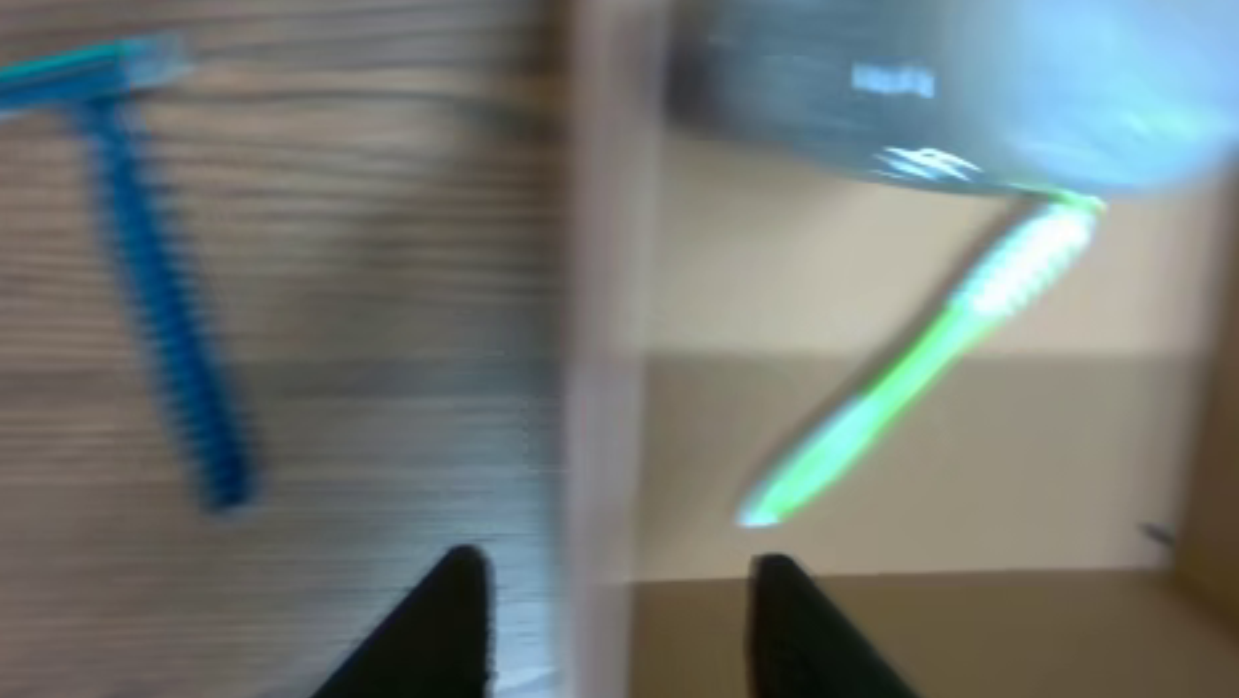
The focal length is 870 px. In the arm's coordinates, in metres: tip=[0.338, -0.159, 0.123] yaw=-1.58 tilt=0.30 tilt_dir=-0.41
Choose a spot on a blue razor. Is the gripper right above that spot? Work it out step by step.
Blue razor: pixel (83, 80)
Going straight down, the gripper lands at: (561, 319)
Offset right in the image ≈ -0.112 m
Offset up in the image ≈ 0.059 m
Image right, in the arm's axes = (cos(yaw), sin(yaw)) = (cos(-1.58), sin(-1.58)) = (-0.009, -1.000)
Image up, in the arm's axes = (-sin(yaw), cos(yaw)) = (1.000, -0.009)
Move = offset right * image right + offset up * image up = -0.112 * (-0.009, -1.000) + 0.059 * (1.000, -0.009) = (0.060, 0.111) m
New position = tip + move = (0.338, -0.159) + (0.060, 0.111) = (0.398, -0.048) m
Distance to move = sqrt(0.060^2 + 0.111^2) = 0.126 m
Lined up (within 0.02 m)? 0.126 >= 0.02, so no
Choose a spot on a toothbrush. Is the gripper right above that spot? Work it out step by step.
Toothbrush: pixel (1033, 253)
Going straight down, the gripper lands at: (561, 319)
Offset right in the image ≈ 0.128 m
Offset up in the image ≈ 0.017 m
Image right, in the arm's axes = (cos(yaw), sin(yaw)) = (cos(-1.58), sin(-1.58)) = (-0.009, -1.000)
Image up, in the arm's axes = (-sin(yaw), cos(yaw)) = (1.000, -0.009)
Move = offset right * image right + offset up * image up = 0.128 * (-0.009, -1.000) + 0.017 * (1.000, -0.009) = (0.016, -0.128) m
New position = tip + move = (0.338, -0.159) + (0.016, -0.128) = (0.354, -0.287) m
Distance to move = sqrt(0.016^2 + (-0.128)^2) = 0.129 m
Lined up (within 0.02 m)? 0.129 >= 0.02, so no
